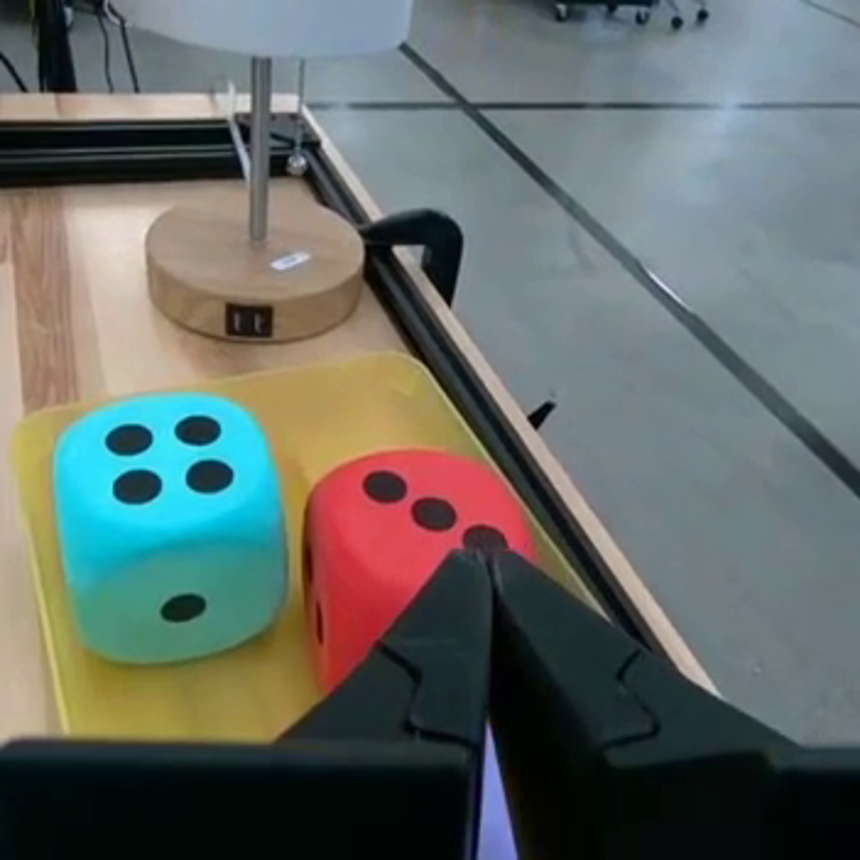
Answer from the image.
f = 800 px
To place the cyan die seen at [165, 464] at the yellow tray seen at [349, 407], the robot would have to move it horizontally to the right in the image.
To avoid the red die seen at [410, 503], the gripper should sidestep right.
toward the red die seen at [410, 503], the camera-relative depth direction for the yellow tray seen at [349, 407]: closer
